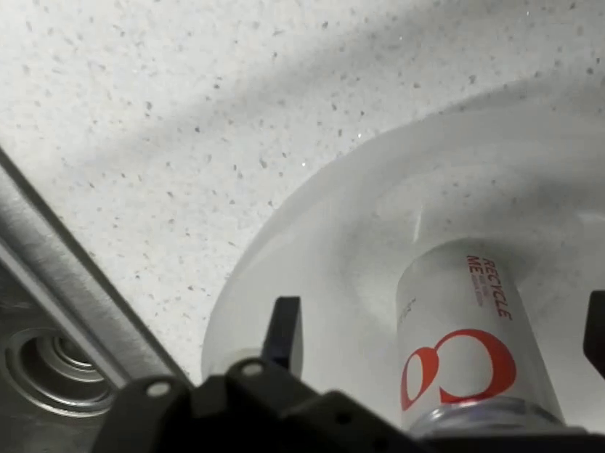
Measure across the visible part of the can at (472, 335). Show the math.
True size ≈ 5.5 cm
Endpoints: (397, 341), (532, 332)
Apparent size = √((532 - 397)² + (341 - 332)²) = 135 px
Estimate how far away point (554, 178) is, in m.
0.232
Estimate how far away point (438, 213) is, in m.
0.243
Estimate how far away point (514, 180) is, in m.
0.233
